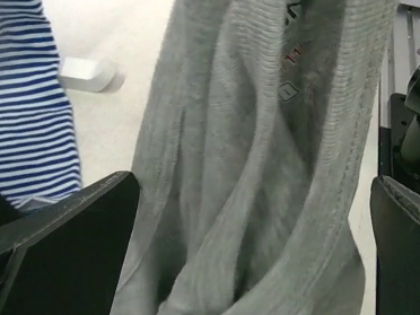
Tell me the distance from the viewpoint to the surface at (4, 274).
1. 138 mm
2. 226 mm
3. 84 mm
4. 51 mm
3
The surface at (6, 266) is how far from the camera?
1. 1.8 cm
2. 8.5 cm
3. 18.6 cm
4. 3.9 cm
2
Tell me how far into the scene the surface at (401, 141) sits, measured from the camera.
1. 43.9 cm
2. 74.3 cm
1
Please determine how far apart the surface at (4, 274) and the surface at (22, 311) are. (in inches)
0.4 in
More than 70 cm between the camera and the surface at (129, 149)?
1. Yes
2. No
2
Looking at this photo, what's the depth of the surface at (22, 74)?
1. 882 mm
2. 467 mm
2
